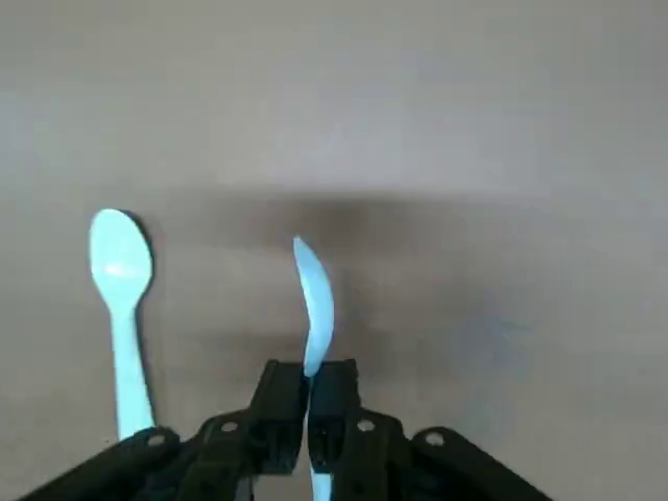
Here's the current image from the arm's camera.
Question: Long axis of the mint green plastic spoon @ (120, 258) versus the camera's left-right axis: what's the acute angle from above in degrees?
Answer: 86°

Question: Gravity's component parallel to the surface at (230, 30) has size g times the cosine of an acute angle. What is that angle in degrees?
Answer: 90°

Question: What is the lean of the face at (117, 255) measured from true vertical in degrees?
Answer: 87°

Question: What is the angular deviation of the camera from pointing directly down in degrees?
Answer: 10°

